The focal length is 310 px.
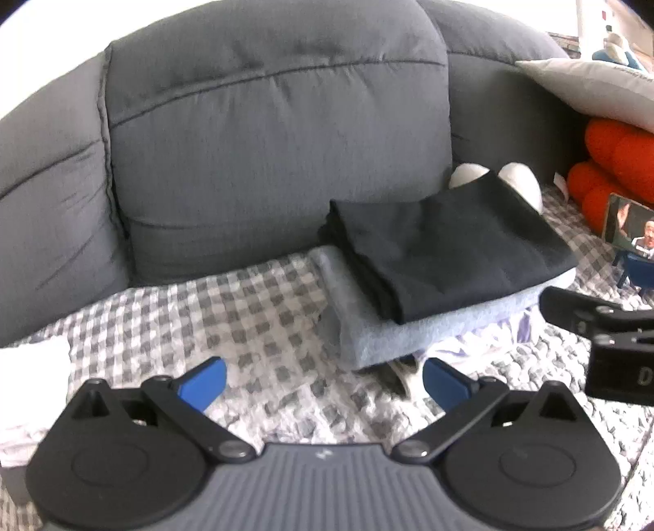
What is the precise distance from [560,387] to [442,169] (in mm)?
456

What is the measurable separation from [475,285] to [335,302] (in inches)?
4.61

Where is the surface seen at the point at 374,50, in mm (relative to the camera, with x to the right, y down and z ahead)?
(81, -376, 371)

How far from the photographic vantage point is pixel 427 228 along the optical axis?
0.297 meters

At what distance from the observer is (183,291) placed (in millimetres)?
434

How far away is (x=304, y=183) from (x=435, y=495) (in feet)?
1.356

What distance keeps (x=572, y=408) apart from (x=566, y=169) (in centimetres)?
71.5

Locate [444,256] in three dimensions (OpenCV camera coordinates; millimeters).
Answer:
(108, -28, 256)

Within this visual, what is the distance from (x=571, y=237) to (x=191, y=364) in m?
0.584

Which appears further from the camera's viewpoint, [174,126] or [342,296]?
[174,126]

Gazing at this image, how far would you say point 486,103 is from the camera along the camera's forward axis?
444 millimetres

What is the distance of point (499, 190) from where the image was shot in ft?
1.000

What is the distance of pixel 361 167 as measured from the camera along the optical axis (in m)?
0.415

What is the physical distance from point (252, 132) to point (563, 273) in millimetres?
427

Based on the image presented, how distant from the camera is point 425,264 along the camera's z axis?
24.9 cm

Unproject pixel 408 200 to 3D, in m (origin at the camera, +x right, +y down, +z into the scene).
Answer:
(0.130, -0.134, 0.445)

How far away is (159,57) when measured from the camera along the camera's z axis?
0.347 m

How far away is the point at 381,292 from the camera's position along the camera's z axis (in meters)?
0.232

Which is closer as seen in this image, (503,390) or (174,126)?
(503,390)

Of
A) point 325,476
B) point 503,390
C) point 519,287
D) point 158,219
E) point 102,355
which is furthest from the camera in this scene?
point 158,219

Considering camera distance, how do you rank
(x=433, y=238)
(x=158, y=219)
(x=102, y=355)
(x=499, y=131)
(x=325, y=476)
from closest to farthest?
(x=325, y=476), (x=433, y=238), (x=102, y=355), (x=158, y=219), (x=499, y=131)

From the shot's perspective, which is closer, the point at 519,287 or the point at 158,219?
the point at 519,287

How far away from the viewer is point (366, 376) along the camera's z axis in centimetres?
30.3
